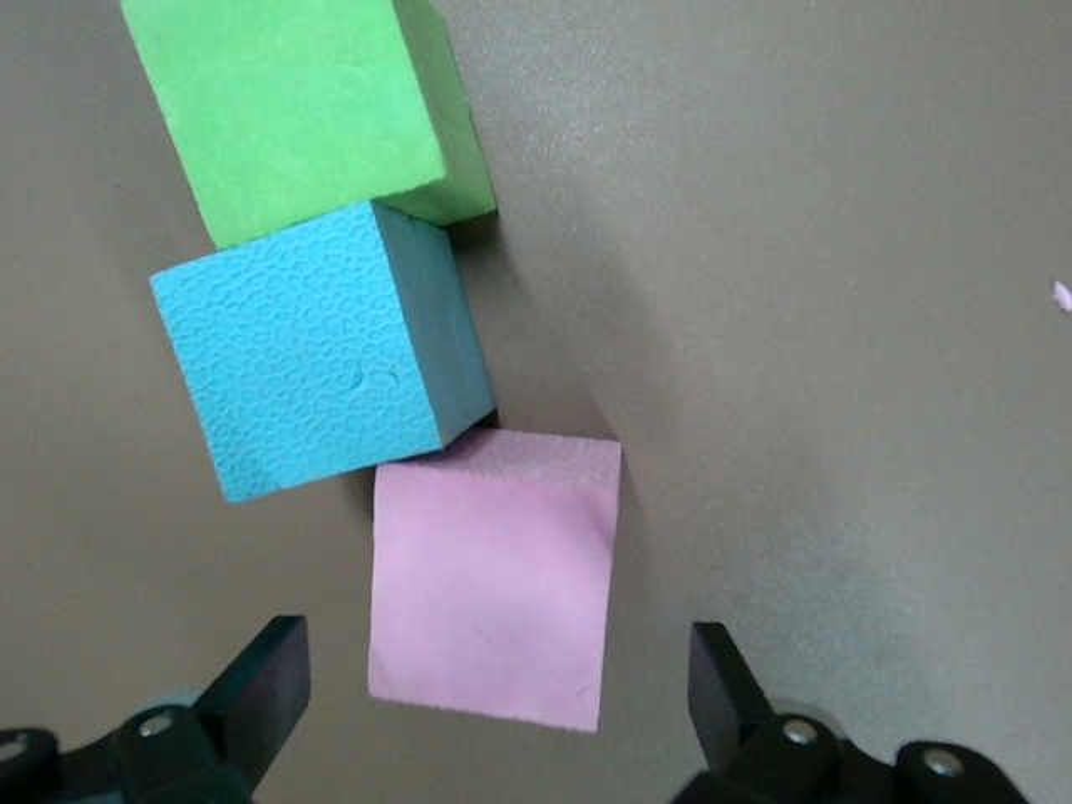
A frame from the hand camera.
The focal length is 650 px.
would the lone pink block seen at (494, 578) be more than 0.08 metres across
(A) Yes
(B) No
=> B
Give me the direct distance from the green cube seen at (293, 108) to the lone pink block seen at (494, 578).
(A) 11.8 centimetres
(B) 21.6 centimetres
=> A
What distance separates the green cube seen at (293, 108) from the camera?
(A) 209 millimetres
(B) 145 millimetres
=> B
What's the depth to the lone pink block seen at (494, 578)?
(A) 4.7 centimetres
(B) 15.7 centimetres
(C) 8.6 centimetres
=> B
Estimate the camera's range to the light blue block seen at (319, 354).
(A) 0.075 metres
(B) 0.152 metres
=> B
